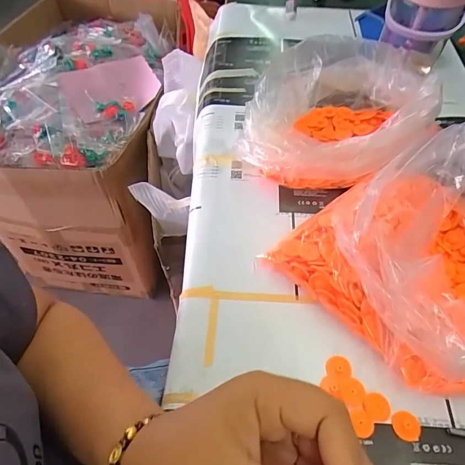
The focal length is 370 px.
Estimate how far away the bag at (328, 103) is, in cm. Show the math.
Opposite edges: (245, 110), (440, 110)
Physical size ≈ 23.7 cm
Apparent size = 440 − 245 = 195 px
Distance = focal length × physical size ÷ apparent size = 370 × 23.7 ÷ 195 = 45.0 cm
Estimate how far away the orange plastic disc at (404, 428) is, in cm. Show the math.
Opposite edges: (406, 411), (406, 441)
Physical size ≈ 2.5 cm
Apparent size = 441 − 411 = 30 px
Distance = focal length × physical size ÷ apparent size = 370 × 2.5 ÷ 30 = 30.8 cm
